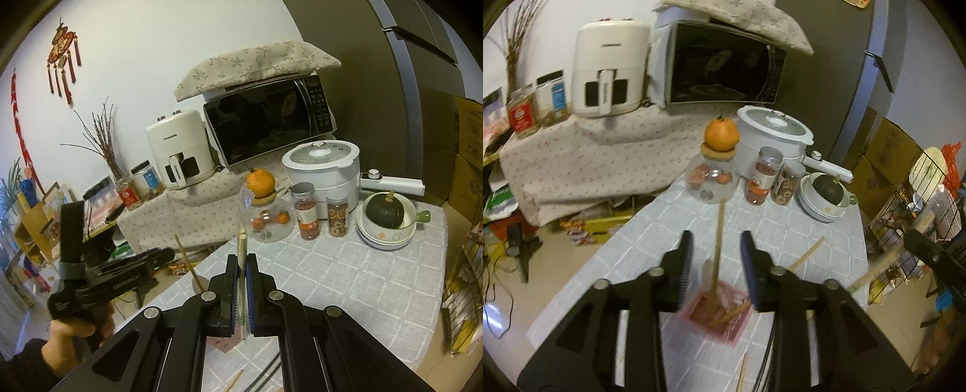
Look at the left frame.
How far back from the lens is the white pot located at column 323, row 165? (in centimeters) 41.0 centimeters
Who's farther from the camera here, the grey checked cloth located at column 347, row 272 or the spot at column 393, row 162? the spot at column 393, row 162
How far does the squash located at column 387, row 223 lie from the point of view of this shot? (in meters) 0.313 meters
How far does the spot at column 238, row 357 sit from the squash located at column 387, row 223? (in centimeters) 41.1 centimeters
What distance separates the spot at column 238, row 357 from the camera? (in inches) 10.9 inches
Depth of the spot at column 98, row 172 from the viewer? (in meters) 0.837 meters
